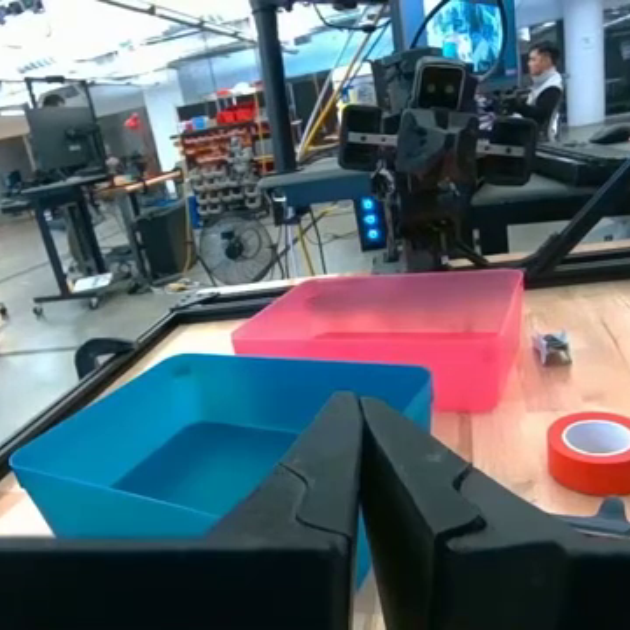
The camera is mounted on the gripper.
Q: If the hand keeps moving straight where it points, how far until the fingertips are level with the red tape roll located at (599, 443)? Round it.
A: 23 centimetres.
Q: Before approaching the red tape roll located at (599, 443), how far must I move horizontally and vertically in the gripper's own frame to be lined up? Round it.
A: Right by 18 centimetres, then down by 15 centimetres.
